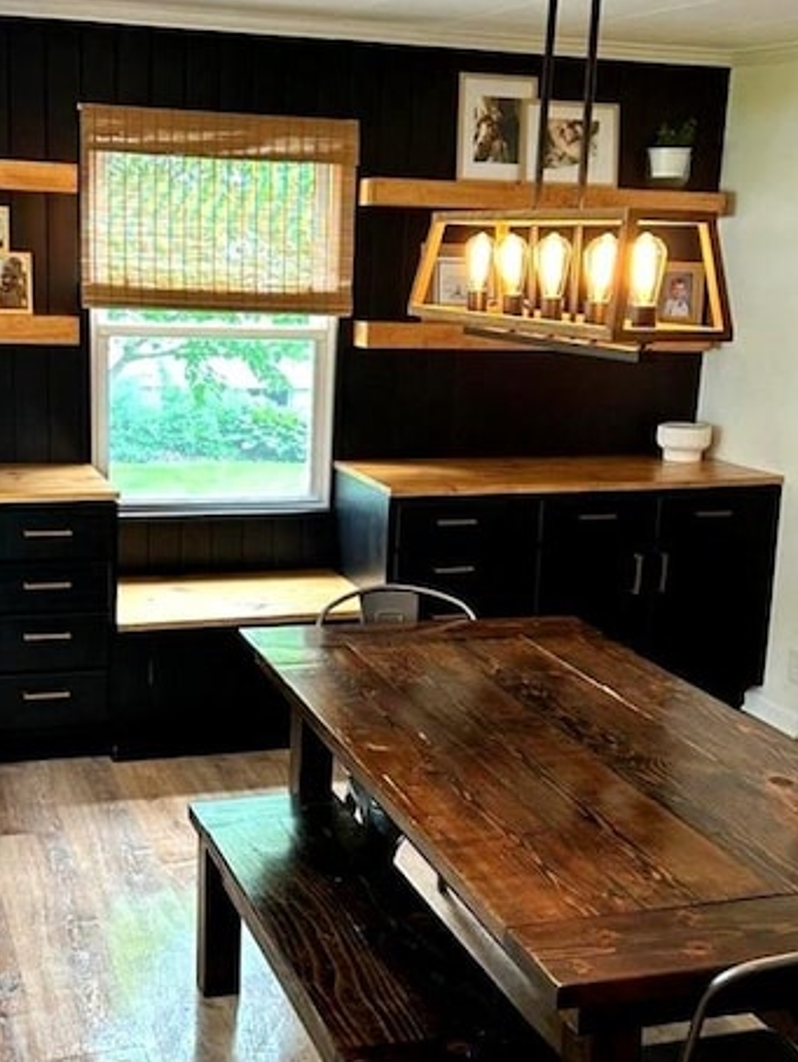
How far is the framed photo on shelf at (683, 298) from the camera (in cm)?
547.5
